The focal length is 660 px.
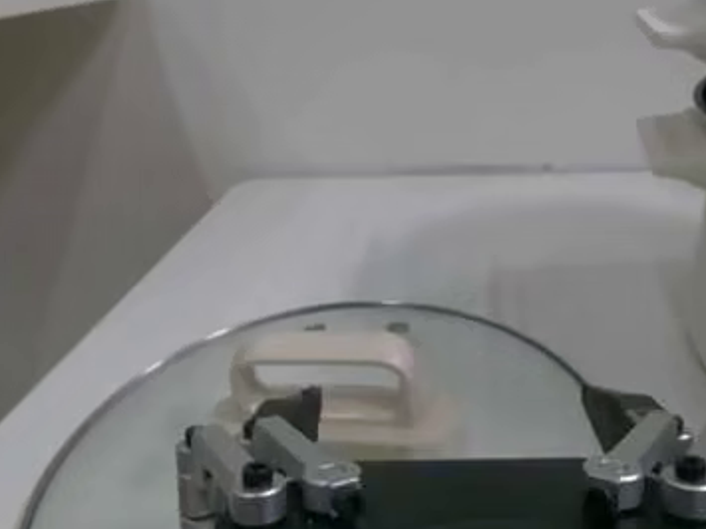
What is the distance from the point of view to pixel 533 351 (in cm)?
38.1

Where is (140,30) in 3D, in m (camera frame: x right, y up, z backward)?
(-0.213, 0.237, -0.678)

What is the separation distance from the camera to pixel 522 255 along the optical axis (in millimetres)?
502

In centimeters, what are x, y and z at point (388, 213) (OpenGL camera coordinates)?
(3.5, 4.7, -60.1)

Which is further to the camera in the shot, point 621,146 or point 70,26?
point 70,26

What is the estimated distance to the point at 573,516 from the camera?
0.483 ft

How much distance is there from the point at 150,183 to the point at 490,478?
658 millimetres

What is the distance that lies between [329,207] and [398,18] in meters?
0.195

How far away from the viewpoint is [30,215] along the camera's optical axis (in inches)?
31.45

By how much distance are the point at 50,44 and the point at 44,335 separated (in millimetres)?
372

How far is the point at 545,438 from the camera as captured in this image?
1.052 feet

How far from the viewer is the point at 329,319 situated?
434mm

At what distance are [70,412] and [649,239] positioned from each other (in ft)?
1.398

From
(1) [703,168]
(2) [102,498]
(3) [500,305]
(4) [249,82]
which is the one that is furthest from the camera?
(4) [249,82]

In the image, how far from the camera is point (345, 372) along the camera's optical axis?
337mm

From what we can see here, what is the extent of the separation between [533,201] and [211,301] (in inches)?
11.86

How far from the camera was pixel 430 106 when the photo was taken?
0.656 metres

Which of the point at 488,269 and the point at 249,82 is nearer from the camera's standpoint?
the point at 488,269

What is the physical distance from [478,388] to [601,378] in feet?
0.236

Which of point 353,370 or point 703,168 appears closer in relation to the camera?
point 703,168

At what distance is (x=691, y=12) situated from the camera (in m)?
0.276

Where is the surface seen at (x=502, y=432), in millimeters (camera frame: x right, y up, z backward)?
(76, -85, -328)

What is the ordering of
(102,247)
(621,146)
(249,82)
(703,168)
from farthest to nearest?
1. (102,247)
2. (249,82)
3. (621,146)
4. (703,168)
